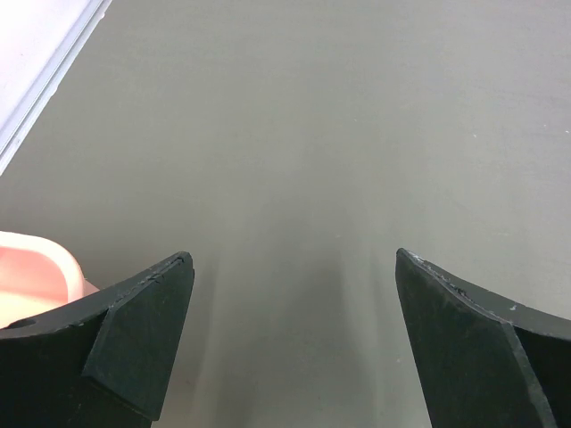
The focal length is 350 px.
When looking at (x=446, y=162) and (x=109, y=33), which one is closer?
(x=446, y=162)

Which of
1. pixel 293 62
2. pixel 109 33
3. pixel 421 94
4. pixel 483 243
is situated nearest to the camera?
pixel 483 243

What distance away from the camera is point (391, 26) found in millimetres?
307

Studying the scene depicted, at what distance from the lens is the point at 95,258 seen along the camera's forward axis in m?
0.210

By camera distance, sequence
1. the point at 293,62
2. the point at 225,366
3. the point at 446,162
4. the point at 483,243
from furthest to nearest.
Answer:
the point at 293,62
the point at 446,162
the point at 483,243
the point at 225,366

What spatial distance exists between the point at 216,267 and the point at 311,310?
61 millimetres

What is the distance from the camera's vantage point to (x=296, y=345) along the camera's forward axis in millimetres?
183

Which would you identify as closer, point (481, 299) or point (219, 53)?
point (481, 299)

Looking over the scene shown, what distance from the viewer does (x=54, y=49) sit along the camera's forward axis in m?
0.309

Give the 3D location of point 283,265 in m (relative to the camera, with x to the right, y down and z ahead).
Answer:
(-0.004, 0.030, 0.204)

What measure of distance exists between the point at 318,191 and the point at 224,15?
0.211m

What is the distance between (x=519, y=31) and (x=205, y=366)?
359 millimetres

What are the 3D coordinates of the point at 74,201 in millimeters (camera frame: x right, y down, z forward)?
(-143, -8, 230)

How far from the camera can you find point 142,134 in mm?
256

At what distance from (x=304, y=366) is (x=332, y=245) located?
6.9 cm

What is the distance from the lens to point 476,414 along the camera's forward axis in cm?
8.2

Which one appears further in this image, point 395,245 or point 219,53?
point 219,53

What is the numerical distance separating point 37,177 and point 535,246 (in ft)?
1.072

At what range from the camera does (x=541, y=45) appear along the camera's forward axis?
0.948ft

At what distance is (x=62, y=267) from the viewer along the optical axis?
0.122 metres

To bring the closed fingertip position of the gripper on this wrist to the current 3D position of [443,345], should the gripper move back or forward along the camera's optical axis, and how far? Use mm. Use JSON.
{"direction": "back", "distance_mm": 50}

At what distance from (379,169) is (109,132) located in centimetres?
19.9

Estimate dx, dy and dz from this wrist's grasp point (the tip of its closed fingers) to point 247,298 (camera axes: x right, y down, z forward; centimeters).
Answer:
(-2.5, 2.8, 4.6)

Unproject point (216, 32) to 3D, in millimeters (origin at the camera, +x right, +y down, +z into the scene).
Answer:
(-66, -163, 310)

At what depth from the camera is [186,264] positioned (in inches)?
5.58

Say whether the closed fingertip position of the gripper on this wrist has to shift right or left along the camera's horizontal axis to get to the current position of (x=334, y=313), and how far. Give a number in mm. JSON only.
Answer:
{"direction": "right", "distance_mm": 23}

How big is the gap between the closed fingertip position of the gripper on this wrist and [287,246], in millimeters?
60
